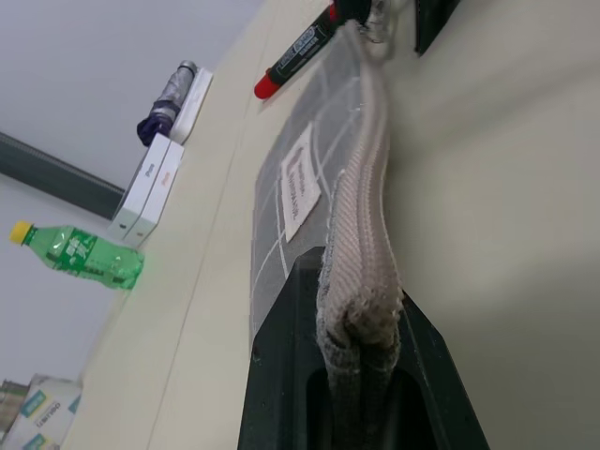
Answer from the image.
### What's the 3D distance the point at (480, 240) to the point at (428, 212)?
2.2 centimetres

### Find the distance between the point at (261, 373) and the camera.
6.1 centimetres

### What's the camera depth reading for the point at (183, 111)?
64.1 centimetres

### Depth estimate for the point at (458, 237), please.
11.1 centimetres

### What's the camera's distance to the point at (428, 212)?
12.4 centimetres

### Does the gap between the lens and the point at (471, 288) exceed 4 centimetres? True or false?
True

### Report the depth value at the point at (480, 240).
10.5 centimetres

